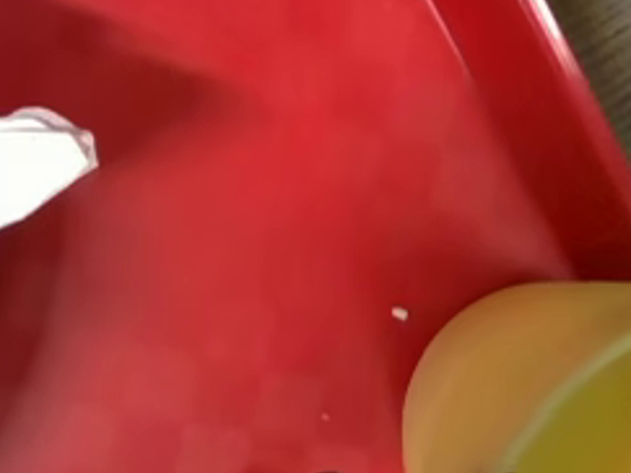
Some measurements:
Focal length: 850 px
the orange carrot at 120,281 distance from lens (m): not in view
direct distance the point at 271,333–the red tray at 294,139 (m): 0.038
